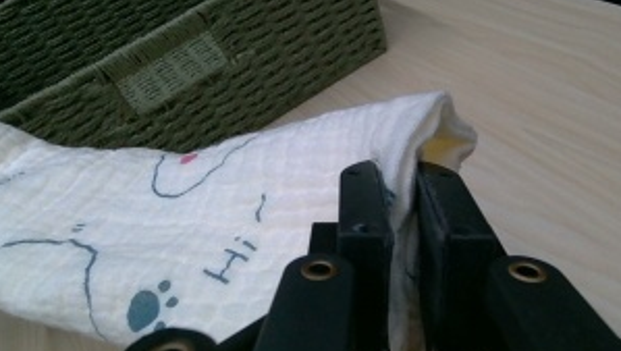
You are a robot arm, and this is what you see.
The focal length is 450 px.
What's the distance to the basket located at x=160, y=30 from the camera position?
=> About 33.5 centimetres.
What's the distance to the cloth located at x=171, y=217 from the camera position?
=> About 13.7 centimetres.
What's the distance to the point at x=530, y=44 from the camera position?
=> About 38.6 centimetres.
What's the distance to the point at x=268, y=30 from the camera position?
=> About 37.4 centimetres.
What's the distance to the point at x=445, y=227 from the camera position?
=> About 7.3 centimetres.
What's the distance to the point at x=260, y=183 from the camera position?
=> About 12.7 centimetres.
